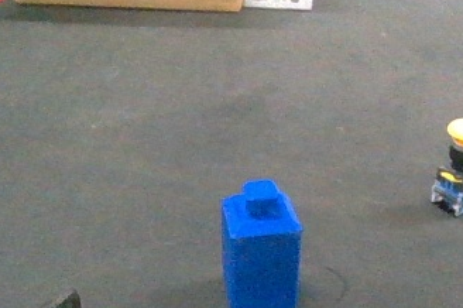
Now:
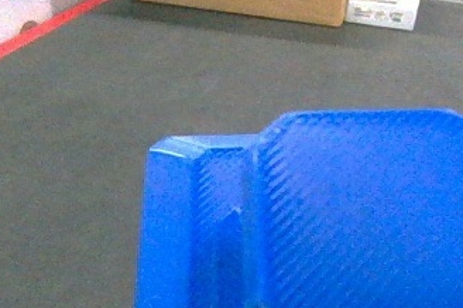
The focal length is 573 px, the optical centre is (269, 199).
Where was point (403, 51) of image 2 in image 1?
[305, 28]
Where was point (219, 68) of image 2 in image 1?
[119, 58]
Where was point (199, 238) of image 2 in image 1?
moved
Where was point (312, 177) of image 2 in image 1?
moved
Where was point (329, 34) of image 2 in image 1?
[230, 19]
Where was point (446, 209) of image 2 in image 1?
moved
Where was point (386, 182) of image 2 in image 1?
moved
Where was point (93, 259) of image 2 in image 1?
out of view
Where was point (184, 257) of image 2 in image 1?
moved
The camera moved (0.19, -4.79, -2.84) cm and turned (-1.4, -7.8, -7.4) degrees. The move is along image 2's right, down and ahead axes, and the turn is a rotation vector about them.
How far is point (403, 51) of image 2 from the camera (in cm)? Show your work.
Match in image 1: (305, 28)
Lens distortion: small
Corrected for the turn = (305, 28) rotated by (1.4, 7.8, 7.4) degrees = (408, 20)
Shift in y = 20 − 51 = -31 px
Pixels from centre = 20 − 199 = -179 px
Depth = (focal length × move down − pixels from centre × move ahead) / shift = (573 × (-4.79) − (-179) × (-2.84)) / (-31) = (-2744.67 − 508.36) / (-31) = -3253.03 / (-31) = 104.9 cm
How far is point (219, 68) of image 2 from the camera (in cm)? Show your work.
Match in image 1: (119, 58)
Lens distortion: small
Corrected for the turn = (119, 58) rotated by (1.4, 7.8, 7.4) degrees = (219, 34)
Shift in y = 34 − 68 = -34 px
Pixels from centre = 34 − 199 = -165 px
Depth = (focal length × move down − pixels from centre × move ahead) / shift = (573 × (-4.79) − (-165) × (-2.84)) / (-34) = (-2744.67 − 468.6) / (-34) = -3213.27 / (-34) = 94.5 cm
